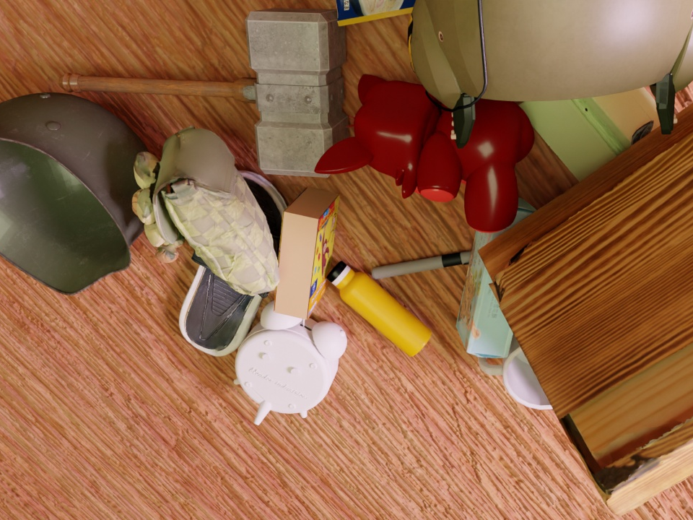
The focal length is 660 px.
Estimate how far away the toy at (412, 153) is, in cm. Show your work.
Edges: (326, 150), (514, 218)
Actual size ≈ 20.3 cm
Size in the image = √((514 − 326)² + (218 − 150)²) = 200 px
Depth = focal length × actual size ÷ size in the image = 660 × 20.3 ÷ 200 = 67.0 cm
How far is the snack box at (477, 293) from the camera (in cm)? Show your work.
Edges: (519, 198), (491, 358)
Actual size ≈ 18.2 cm
Size in the image = √((519 − 491)² + (358 − 198)²) = 162 px
Depth = focal length × actual size ÷ size in the image = 660 × 18.2 ÷ 162 = 74.1 cm
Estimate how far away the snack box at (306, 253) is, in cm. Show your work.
Edges: (314, 187), (299, 318)
Actual size ≈ 15.3 cm
Size in the image = √((314 − 299)² + (318 − 187)²) = 132 px
Depth = focal length × actual size ÷ size in the image = 660 × 15.3 ÷ 132 = 76.5 cm
